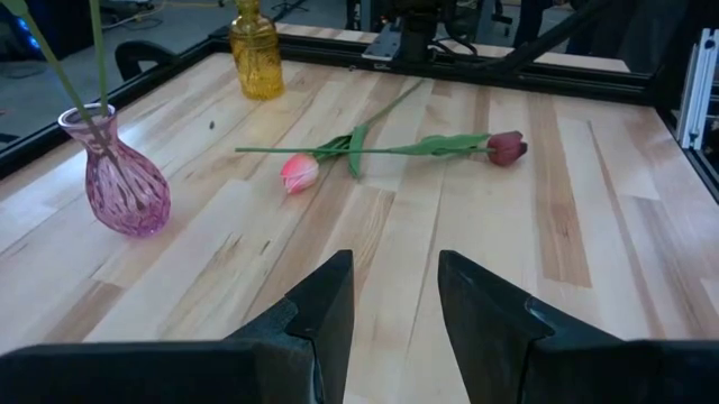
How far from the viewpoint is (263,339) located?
2.30 inches

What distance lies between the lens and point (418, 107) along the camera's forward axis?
0.515 meters

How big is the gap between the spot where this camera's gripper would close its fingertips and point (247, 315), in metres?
0.197

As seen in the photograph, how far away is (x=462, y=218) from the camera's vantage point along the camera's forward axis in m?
0.349

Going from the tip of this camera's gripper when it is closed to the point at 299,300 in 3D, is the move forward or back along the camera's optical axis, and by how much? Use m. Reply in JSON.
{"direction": "back", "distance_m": 0.036}

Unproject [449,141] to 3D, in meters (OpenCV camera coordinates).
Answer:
(0.096, -0.071, 0.404)

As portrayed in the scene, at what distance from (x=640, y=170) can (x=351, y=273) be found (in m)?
0.456

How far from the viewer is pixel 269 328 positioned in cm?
6.2

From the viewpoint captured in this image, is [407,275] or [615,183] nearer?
[407,275]

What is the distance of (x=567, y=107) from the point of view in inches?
20.58

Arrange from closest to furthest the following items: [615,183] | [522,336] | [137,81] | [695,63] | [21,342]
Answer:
[522,336] < [21,342] < [615,183] < [695,63] < [137,81]

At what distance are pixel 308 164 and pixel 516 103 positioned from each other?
33.9cm

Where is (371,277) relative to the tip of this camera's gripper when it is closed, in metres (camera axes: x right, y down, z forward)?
(-0.004, 0.040, 0.186)

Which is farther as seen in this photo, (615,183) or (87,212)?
(615,183)

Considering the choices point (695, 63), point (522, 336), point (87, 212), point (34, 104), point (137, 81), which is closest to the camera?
point (522, 336)

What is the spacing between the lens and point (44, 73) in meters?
2.652

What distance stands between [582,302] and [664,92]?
1.362 ft

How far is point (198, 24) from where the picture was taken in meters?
3.473

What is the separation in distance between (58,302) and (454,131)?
43.2 centimetres

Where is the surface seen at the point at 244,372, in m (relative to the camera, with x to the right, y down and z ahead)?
(-0.012, 0.017, 0.036)

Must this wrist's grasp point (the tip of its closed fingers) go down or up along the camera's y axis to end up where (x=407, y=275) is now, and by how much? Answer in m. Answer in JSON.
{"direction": "down", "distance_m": 0.038}

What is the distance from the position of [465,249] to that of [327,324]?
272 mm

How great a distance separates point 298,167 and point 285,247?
0.083 meters

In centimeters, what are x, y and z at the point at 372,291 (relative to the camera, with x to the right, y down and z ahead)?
(0.7, 6.7, 28.7)

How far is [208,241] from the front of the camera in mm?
323

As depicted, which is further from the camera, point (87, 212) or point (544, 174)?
point (544, 174)

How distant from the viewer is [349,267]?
93 millimetres
